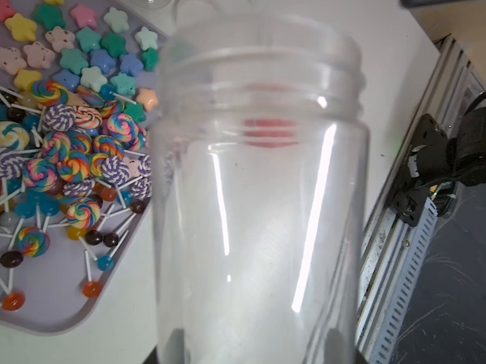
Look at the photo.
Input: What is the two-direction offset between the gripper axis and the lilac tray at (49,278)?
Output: 19.3 cm left and 8.0 cm down
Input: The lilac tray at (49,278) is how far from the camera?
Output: 23.6 cm
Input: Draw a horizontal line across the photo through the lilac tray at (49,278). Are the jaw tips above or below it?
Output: below
